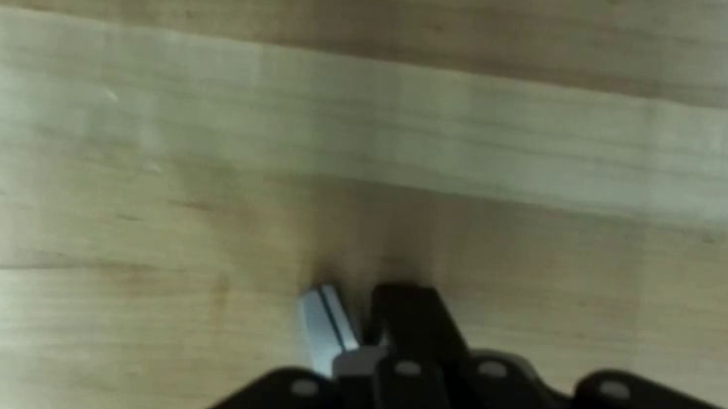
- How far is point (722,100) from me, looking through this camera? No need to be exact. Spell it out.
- Seventeen centimetres
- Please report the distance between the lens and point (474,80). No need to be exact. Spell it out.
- Sixteen centimetres
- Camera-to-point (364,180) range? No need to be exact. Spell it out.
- Seventeen centimetres
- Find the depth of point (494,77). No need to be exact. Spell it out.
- Sixteen centimetres
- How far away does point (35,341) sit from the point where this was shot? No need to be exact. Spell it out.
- Sixteen centimetres
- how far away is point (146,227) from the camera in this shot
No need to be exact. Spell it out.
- Sixteen centimetres
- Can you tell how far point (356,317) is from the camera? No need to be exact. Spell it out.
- Seventeen centimetres
